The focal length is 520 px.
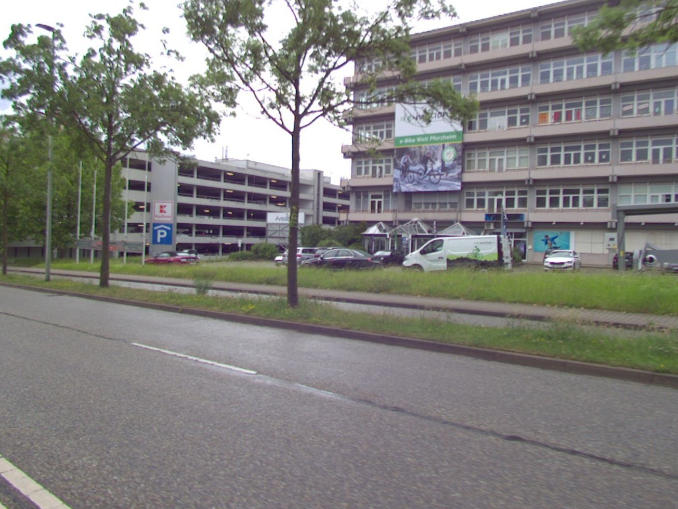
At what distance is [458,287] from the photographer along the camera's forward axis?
18066 mm

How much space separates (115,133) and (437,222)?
44589mm

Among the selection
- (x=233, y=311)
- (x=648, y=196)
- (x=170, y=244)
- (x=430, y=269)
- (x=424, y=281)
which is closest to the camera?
(x=233, y=311)

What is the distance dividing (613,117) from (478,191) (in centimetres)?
1450

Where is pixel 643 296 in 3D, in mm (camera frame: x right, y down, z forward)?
(8152, 1096, 14353)

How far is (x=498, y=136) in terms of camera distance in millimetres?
55510

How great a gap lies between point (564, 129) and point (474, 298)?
137ft

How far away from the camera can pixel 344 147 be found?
65914mm

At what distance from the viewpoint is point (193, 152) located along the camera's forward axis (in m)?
21.3

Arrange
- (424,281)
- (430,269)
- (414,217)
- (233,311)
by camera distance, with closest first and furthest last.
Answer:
1. (233,311)
2. (424,281)
3. (430,269)
4. (414,217)

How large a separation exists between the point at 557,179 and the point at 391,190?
18794mm

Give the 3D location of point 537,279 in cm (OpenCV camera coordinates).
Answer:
(708, 85, 1897)

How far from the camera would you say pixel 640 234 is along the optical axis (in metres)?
49.8

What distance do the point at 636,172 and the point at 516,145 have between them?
11.5m

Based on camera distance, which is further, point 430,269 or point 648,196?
point 648,196

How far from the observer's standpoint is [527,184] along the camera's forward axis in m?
53.8

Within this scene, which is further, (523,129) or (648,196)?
(523,129)

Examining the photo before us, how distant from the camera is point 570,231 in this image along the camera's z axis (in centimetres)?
5298

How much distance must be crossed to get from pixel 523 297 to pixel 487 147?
43998 millimetres

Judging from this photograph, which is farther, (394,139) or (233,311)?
(394,139)

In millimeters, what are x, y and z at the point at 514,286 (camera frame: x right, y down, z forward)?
(5903, 1029, 17812)

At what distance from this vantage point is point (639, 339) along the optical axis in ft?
25.8

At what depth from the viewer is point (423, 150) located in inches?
2352
